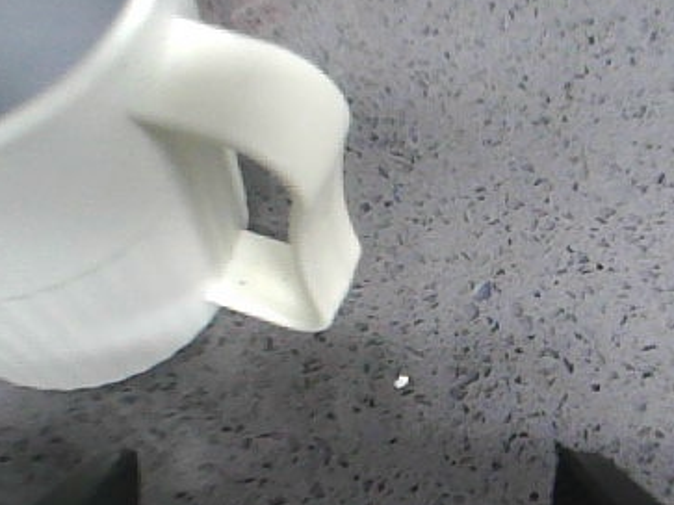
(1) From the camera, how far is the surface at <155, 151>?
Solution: 144 millimeters
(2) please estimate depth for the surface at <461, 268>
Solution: 212 millimeters
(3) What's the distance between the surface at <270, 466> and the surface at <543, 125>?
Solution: 107 millimeters
